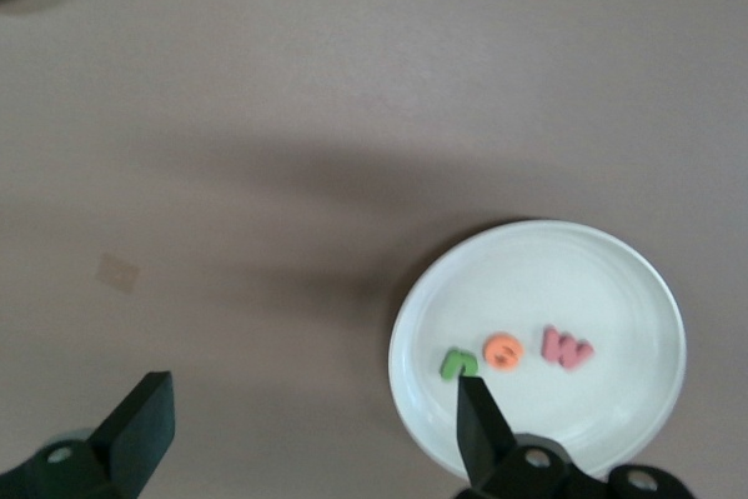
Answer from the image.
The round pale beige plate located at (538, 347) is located 23.5 cm from the end effector's fingertips.
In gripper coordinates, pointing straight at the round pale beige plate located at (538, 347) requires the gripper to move down.
